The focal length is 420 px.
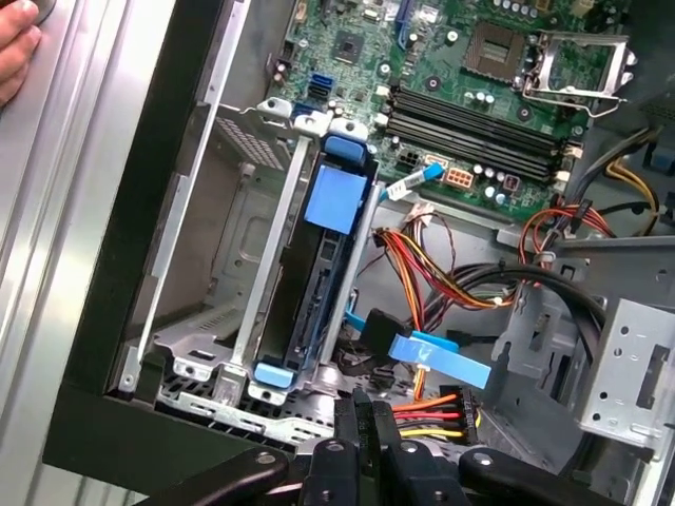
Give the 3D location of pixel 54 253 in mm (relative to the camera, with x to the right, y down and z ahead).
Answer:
(-239, -4, 348)

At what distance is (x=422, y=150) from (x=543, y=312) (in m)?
0.150

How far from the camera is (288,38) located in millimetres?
324

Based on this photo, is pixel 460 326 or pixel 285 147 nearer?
pixel 285 147

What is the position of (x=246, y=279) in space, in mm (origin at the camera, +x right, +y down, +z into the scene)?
(-75, 18, 344)

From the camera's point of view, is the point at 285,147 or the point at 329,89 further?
the point at 329,89

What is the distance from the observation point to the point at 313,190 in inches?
7.26

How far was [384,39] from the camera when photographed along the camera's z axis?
326 mm

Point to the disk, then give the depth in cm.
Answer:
(317, 302), 19.3 cm

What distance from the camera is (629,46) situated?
0.314 meters

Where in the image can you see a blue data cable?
(438, 358)

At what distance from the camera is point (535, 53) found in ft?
1.068

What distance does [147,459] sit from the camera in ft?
0.567

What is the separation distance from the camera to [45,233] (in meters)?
0.347

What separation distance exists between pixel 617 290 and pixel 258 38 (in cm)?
27.1

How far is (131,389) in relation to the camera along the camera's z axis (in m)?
0.178

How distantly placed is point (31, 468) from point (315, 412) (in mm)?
315

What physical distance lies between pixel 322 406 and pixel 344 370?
0.078 metres

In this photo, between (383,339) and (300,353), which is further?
(300,353)
